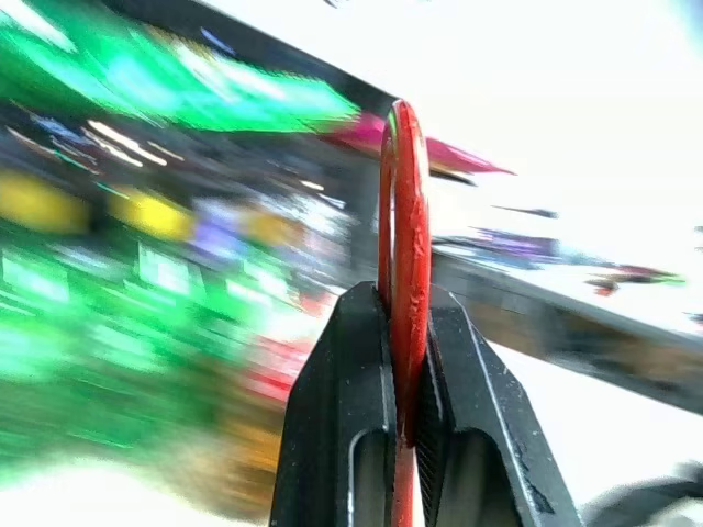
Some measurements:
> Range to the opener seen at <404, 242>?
0.065 meters
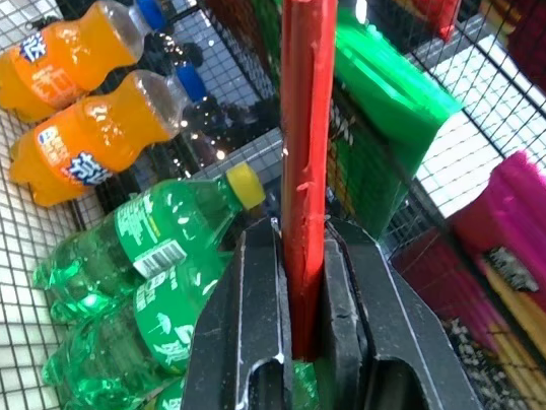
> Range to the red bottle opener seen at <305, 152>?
0.062 meters
